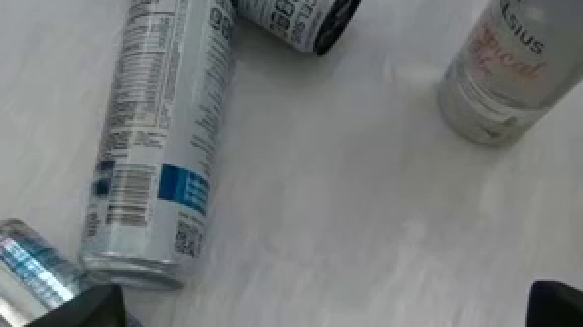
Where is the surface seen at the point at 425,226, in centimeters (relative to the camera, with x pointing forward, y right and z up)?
(35.4, 7.3, -3.5)

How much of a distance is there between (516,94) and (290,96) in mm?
125

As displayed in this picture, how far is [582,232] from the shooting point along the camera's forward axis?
0.359 metres

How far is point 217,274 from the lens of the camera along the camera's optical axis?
33.7 cm

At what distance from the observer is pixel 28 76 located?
36.9 cm

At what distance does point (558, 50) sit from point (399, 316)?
0.151m

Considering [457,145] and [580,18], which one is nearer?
[580,18]

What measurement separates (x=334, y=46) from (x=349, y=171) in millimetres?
78

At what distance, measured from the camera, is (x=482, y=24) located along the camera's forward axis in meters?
0.308

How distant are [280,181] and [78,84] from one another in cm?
13.0

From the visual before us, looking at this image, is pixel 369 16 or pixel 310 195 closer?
pixel 310 195

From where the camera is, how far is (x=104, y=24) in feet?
1.258

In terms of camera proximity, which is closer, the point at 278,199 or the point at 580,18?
the point at 580,18

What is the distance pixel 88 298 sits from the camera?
0.096 m

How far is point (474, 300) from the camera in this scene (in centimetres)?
34.2

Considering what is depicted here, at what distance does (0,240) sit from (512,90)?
0.820ft

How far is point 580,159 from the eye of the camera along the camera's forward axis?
374 millimetres

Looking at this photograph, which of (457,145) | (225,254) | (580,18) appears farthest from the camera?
(457,145)

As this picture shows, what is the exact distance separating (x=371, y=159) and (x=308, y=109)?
1.82 inches

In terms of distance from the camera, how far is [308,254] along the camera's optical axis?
1.130 feet

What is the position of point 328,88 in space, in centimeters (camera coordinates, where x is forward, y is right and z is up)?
(37.9, 2.1, 4.3)

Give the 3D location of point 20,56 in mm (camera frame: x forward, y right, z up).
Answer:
(372, -158, 62)

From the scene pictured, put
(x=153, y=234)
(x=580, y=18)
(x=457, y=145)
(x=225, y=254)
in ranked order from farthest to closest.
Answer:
(x=457, y=145), (x=225, y=254), (x=153, y=234), (x=580, y=18)
